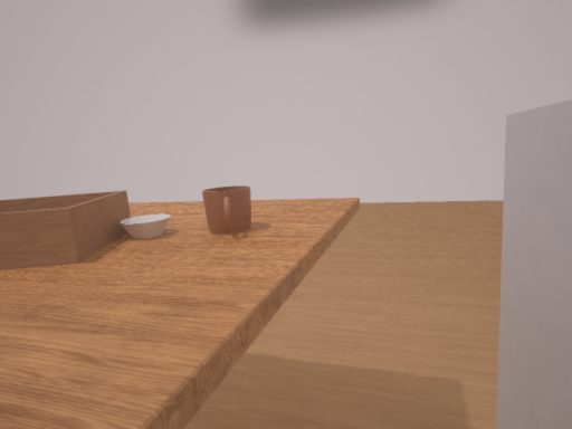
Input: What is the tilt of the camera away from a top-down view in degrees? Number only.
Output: 80
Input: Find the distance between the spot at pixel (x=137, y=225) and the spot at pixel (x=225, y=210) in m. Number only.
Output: 0.168
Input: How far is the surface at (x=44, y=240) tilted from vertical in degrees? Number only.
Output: 0
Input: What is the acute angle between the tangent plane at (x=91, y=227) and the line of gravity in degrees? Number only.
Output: 0
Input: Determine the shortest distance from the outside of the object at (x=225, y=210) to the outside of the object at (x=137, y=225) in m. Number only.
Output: 0.069
